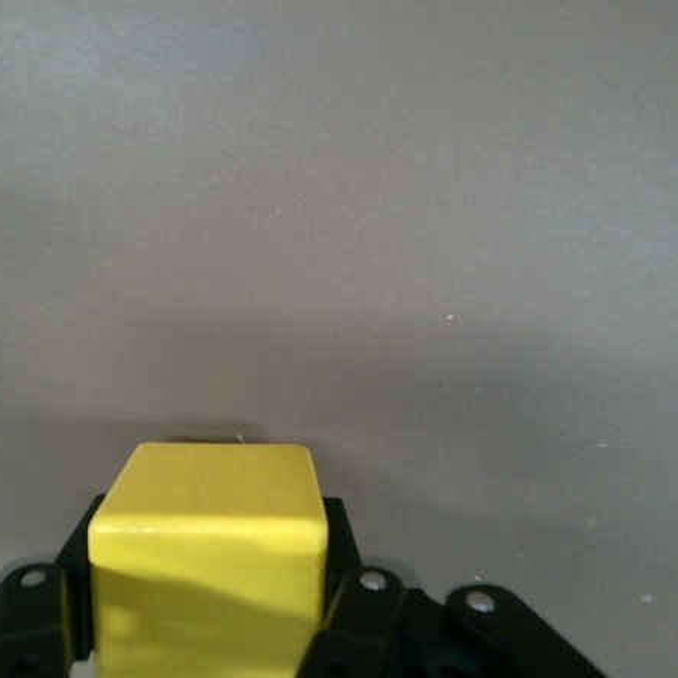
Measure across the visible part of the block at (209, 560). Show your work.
Physical span ≈ 4.9 cm
Edges: (90, 560), (326, 560)
Span in the image = 326 − 90 = 236 px
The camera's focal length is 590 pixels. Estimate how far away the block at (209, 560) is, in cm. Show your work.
Distance from the camera = focal length × physical span / span in the image = 590 × 4.9 / 236 = 12.2 cm
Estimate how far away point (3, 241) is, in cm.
17.4
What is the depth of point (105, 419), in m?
0.184
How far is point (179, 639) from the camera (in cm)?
12.5
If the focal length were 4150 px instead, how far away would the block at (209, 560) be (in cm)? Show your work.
Distance from the camera = focal length × physical span / span in the image = 4150 × 4.9 / 236 = 86.2 cm
